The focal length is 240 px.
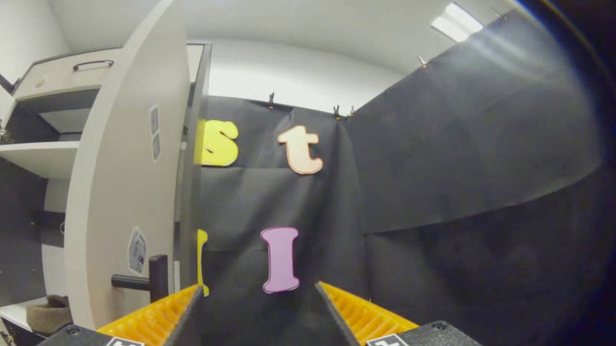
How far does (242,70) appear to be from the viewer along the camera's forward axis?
144.4 cm

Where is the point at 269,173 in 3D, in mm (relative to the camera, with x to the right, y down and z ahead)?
(-166, 0, 1008)

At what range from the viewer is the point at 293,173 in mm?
1048

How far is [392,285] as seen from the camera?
0.853m

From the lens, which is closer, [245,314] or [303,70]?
[245,314]

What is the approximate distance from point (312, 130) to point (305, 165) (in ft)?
0.792

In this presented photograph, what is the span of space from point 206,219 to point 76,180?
0.796 m

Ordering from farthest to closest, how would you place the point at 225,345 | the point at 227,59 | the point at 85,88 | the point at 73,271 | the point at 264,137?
1. the point at 227,59
2. the point at 264,137
3. the point at 225,345
4. the point at 85,88
5. the point at 73,271

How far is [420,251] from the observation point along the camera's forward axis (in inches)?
31.87

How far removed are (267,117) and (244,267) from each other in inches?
31.93

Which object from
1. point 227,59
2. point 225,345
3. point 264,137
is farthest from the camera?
point 227,59

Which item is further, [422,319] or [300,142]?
[300,142]

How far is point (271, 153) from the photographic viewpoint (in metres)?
1.066

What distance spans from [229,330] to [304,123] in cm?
114.7

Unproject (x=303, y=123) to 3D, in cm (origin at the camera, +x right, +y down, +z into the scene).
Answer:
(-1.3, -29.3, 120.0)

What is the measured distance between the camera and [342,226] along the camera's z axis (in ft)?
3.333

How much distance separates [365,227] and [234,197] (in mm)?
606

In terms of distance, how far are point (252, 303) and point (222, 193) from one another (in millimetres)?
526

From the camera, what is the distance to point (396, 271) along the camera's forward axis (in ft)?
2.832

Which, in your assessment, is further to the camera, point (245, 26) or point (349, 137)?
point (245, 26)

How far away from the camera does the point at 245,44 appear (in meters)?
1.700

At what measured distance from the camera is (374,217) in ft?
3.322

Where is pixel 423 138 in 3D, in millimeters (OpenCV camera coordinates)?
(484, -167, 876)
